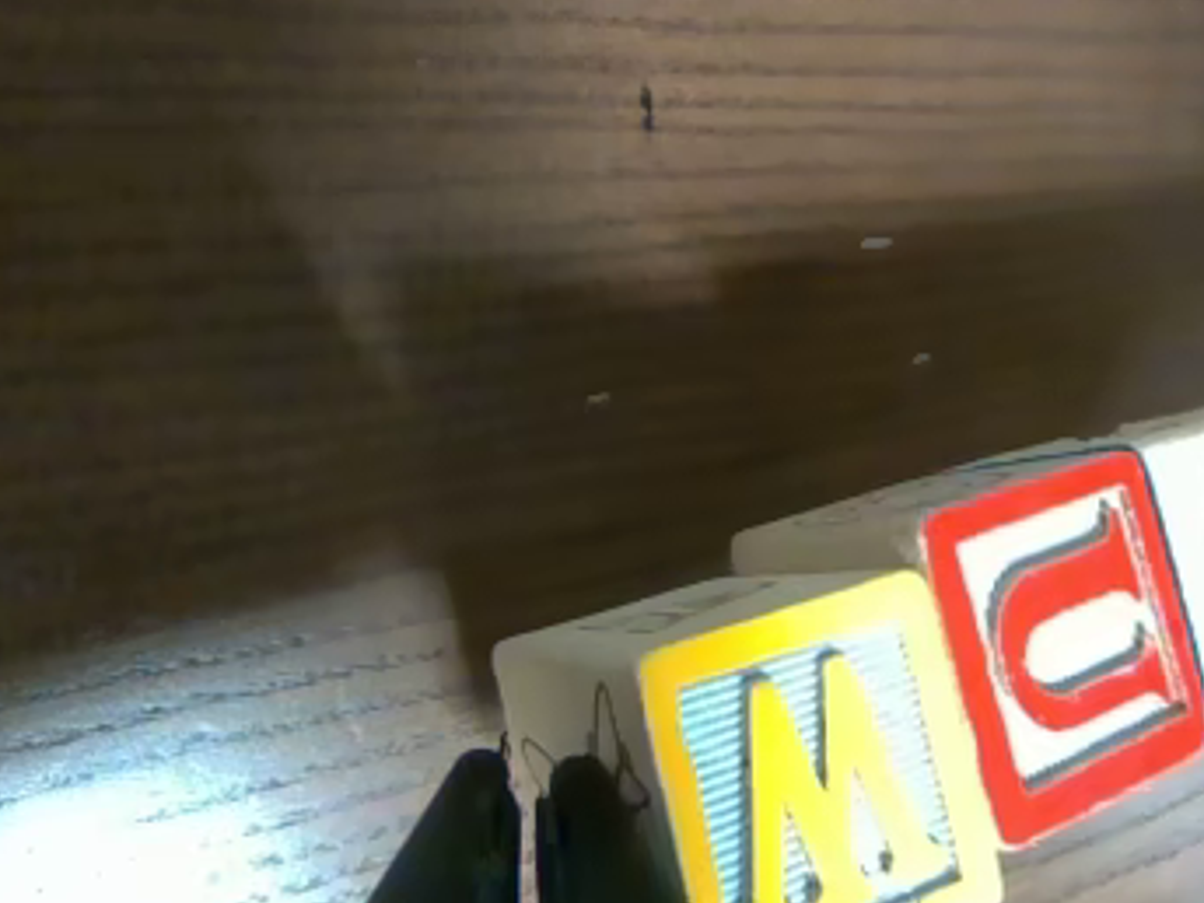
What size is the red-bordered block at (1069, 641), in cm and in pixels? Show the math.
Real size ≈ 3.1 cm
Opposite edges: (1027, 481), (1112, 799)
Apparent size = sqrt((1112 - 1027)^2 + (799 - 481)^2) = 329 px
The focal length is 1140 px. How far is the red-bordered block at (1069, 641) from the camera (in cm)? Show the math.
Depth = focal length * real size / apparent size = 1140 * 3.1 / 329 = 10.7 cm
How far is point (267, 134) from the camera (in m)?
0.107
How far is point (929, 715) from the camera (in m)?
0.097
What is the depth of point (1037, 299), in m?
0.166
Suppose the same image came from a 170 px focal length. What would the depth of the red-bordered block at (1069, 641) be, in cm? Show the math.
Depth = focal length * real size / apparent size = 170 * 3.1 / 329 = 1.6 cm
